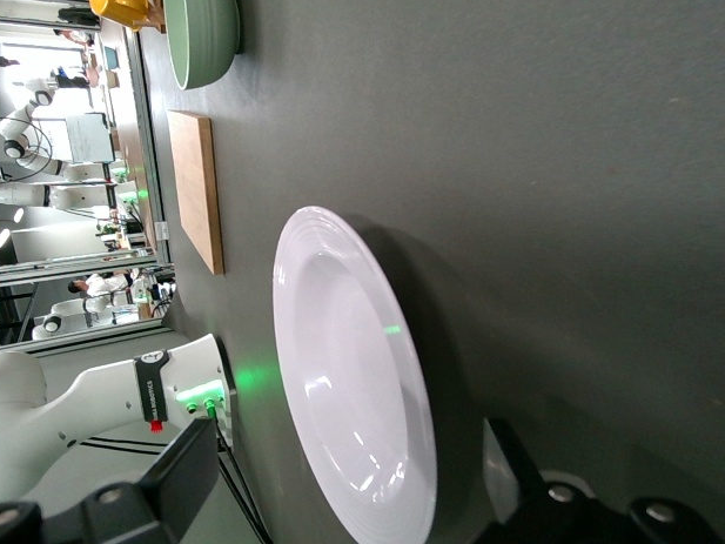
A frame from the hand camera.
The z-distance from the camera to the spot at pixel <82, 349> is 52.2 inches.
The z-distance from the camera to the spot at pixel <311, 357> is 14.1 inches.
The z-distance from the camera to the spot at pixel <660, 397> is 5.5 inches.
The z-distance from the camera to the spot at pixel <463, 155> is 8.0 inches.
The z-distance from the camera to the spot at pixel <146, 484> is 4.6 inches.
